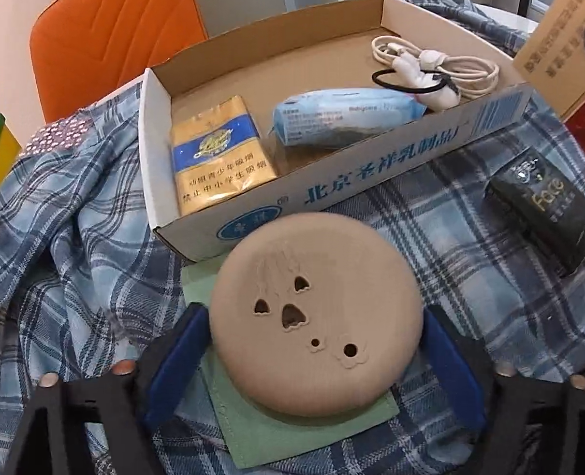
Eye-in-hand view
distance from camera to the light-blue tissue pack at (343, 121)?
A. 14.2 centimetres
B. 44.2 centimetres
C. 25.0 centimetres
D. 8.0 centimetres
Answer: A
Say which is more distant from the camera: the round tan disc at (316, 314) or the gold cigarette pack at (217, 155).
A. the gold cigarette pack
B. the round tan disc
Answer: A
What's the z-distance of the green cloth square at (314, 430) from the camera?
A. 9.5 centimetres
B. 85.3 centimetres
C. 19.8 centimetres
D. 41.0 centimetres
Answer: A
Is distance camera to pixel (430, 452) smaller than 20 centimetres?
A. Yes
B. No
Answer: A
Pixel (180, 74) and the round tan disc at (316, 314): distance?
A. 3.7 centimetres
B. 6.8 centimetres
C. 12.6 centimetres
D. 23.2 centimetres
Answer: D
is the dark packet at (546, 213) closer than 20 centimetres to the camera
A. No
B. Yes
Answer: B
